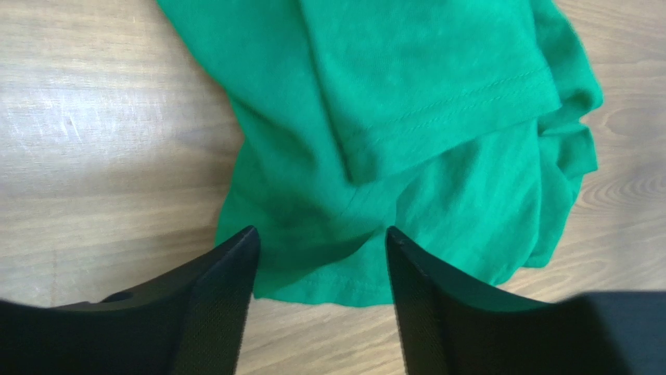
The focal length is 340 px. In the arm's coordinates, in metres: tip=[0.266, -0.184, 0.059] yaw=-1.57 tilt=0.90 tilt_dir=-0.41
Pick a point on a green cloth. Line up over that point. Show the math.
Green cloth: pixel (410, 102)
Where the gripper would land: (308, 229)
Offset right in the image ≈ 0.033 m
Offset up in the image ≈ 0.057 m
Image right, in the arm's axes = (cos(yaw), sin(yaw)) = (cos(-1.57), sin(-1.57)) = (0.001, -1.000)
Image up, in the arm's axes = (-sin(yaw), cos(yaw)) = (1.000, 0.001)
Move = offset right × image right + offset up × image up = 0.033 × (0.001, -1.000) + 0.057 × (1.000, 0.001) = (0.057, -0.033) m
Goal = tip + move = (0.266, -0.184) + (0.057, -0.033) = (0.323, -0.217) m
Distance to move = √(0.057² + (-0.033)²) = 0.066 m
Lined up already (within 0.02 m)? 0.066 ≥ 0.02, so no
